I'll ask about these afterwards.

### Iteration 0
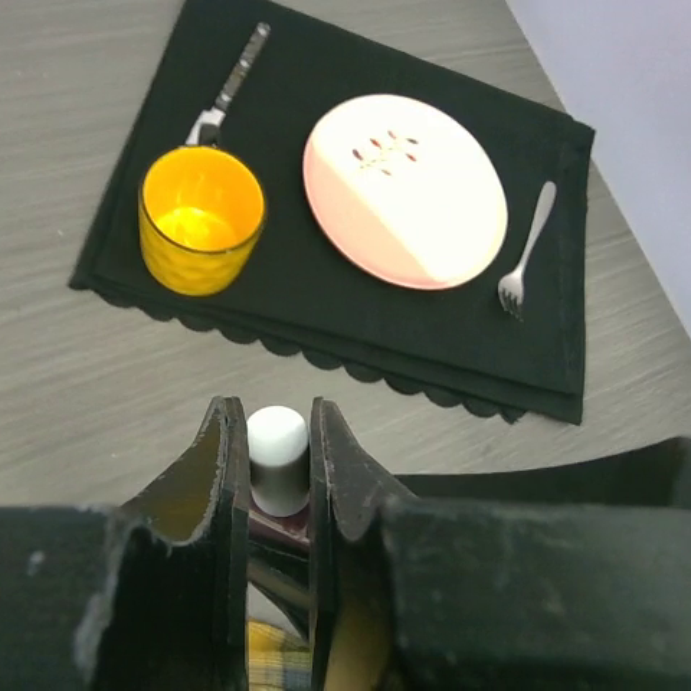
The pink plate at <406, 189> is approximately 0.211 m in width.

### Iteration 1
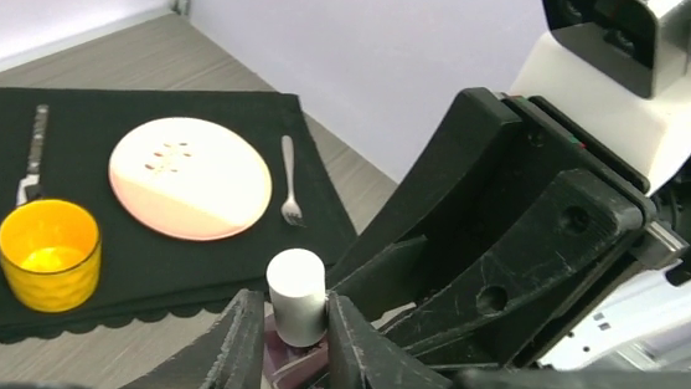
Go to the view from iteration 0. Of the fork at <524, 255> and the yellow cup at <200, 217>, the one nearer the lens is the yellow cup.
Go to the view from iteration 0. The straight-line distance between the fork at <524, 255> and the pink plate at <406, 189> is 0.136 m.
